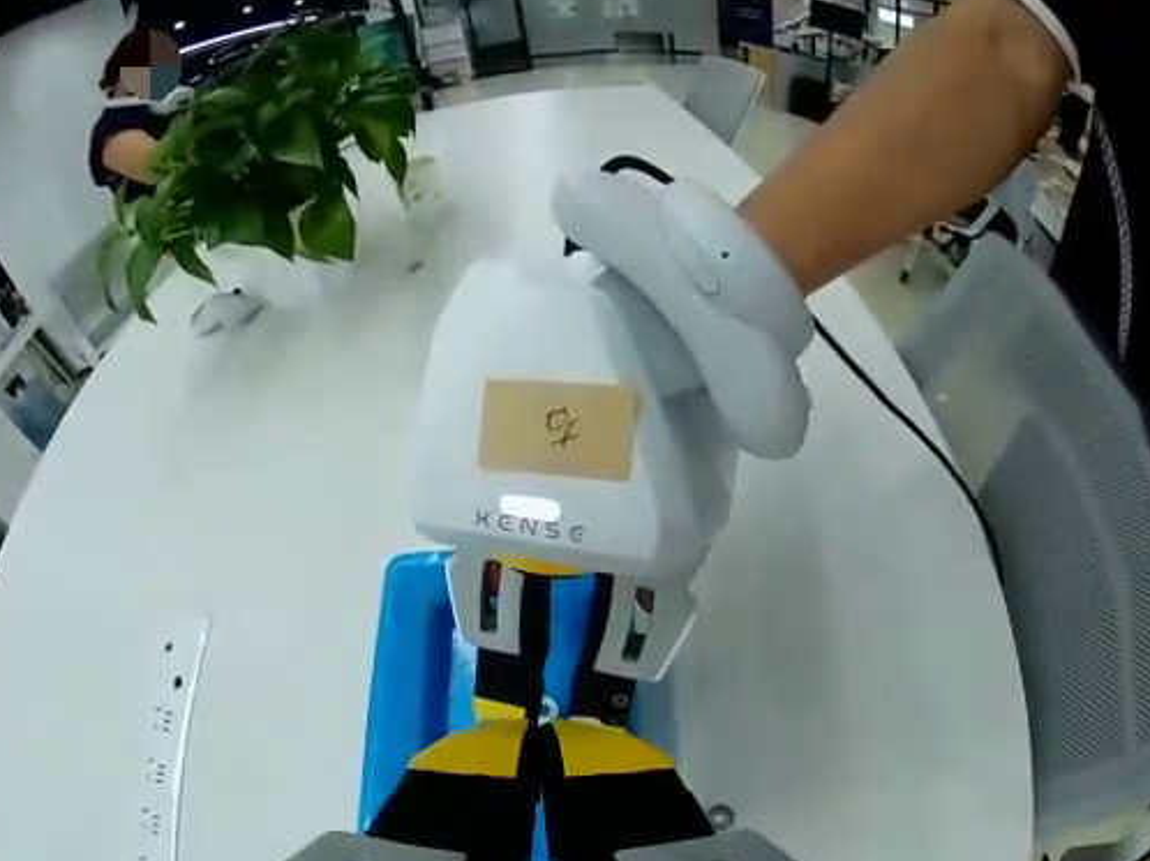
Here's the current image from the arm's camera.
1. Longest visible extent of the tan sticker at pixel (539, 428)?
2.5 cm
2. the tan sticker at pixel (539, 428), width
1.5 cm
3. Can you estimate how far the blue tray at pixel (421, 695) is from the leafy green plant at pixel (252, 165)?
45.7 cm
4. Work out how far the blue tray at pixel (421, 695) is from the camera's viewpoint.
24.3 cm
